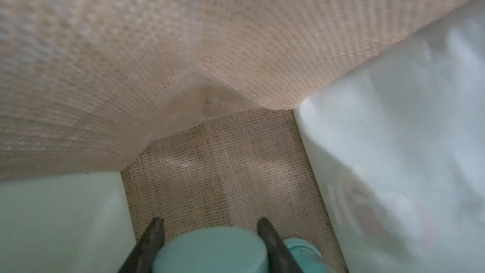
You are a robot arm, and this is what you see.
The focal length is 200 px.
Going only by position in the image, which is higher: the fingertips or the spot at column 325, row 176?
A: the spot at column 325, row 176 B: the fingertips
A
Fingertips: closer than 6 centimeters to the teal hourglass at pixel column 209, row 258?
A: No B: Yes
B
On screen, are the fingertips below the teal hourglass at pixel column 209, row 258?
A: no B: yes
A
